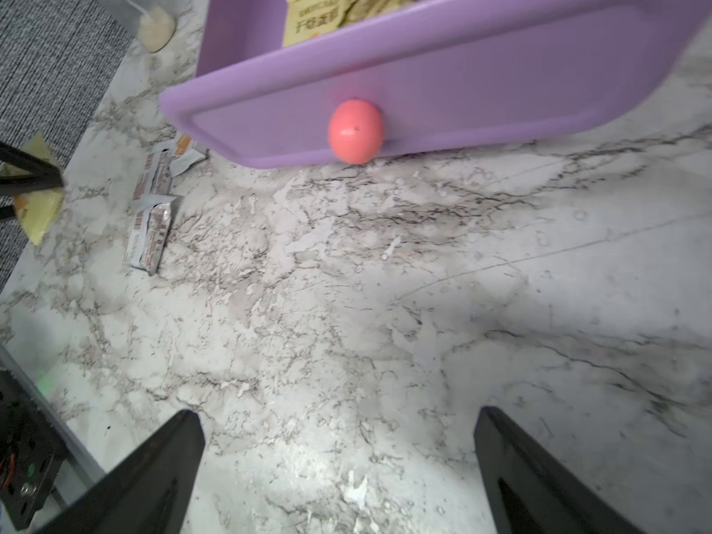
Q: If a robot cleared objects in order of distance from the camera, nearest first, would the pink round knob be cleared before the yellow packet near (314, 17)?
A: Yes
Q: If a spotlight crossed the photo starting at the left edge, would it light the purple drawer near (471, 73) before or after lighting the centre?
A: After
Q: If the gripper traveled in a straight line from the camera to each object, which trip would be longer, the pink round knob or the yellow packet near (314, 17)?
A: The yellow packet
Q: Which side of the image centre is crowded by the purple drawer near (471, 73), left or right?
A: Right
